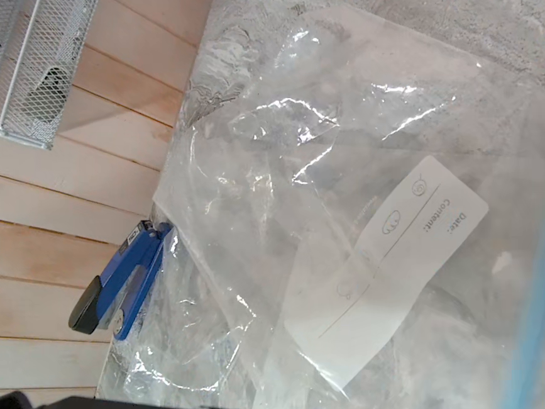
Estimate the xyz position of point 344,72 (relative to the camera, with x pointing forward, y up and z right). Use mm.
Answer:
(348, 103, 62)

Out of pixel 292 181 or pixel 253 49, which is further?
pixel 253 49

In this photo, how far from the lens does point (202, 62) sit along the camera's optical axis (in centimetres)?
59.8

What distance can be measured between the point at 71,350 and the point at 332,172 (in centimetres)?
54.3

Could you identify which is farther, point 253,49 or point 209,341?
point 253,49

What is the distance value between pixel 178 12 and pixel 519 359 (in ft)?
2.182

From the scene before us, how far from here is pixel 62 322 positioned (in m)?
0.675

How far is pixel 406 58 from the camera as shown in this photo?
294 mm

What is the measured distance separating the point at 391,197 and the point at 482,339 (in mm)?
105

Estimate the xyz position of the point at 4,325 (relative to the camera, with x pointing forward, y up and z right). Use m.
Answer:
(0.638, -0.152, -0.348)

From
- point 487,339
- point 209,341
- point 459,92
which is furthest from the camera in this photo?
point 209,341

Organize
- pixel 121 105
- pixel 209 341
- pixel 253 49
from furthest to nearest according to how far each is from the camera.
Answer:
pixel 121 105 > pixel 253 49 > pixel 209 341

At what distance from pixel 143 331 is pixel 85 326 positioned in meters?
0.068

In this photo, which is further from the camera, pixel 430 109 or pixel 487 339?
pixel 430 109

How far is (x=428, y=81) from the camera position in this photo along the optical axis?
0.896ft

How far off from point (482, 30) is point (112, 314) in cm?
49.7

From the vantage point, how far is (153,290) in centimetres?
53.8

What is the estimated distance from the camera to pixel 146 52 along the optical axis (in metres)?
0.678

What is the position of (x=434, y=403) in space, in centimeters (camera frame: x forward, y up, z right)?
(21.8, -10.1, 8.9)

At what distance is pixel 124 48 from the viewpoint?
663 millimetres

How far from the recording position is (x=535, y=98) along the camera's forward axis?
0.209 metres

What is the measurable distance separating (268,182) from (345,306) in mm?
150

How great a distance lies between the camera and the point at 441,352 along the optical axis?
0.221 m
